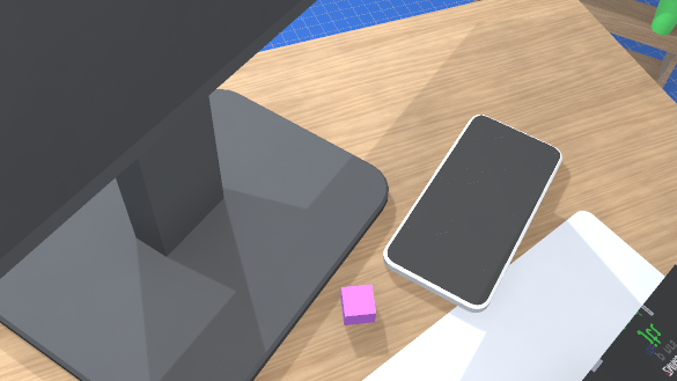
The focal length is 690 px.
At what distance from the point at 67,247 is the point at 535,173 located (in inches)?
12.46

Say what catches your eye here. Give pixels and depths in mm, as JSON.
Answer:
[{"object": "monitor", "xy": [82, 73], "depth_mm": 285}, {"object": "phone", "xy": [473, 213], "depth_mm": 472}, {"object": "block", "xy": [358, 305], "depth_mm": 425}]

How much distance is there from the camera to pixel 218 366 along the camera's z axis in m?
0.40

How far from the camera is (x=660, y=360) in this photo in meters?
0.28

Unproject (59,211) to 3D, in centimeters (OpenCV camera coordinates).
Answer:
(-12.2, 0.9, 31.7)

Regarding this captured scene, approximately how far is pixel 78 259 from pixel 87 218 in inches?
1.20

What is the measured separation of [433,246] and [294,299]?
9.7 centimetres

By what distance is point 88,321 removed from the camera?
1.365 feet

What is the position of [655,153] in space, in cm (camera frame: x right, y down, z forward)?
(24.5, -2.8, 52.2)

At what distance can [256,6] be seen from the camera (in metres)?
0.37

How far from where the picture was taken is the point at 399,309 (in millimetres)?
437

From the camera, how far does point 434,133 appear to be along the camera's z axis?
0.53 m

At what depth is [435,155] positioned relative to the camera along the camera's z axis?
0.51 m

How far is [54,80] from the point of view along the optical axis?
0.27 m

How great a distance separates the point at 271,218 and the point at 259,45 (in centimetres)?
12.1
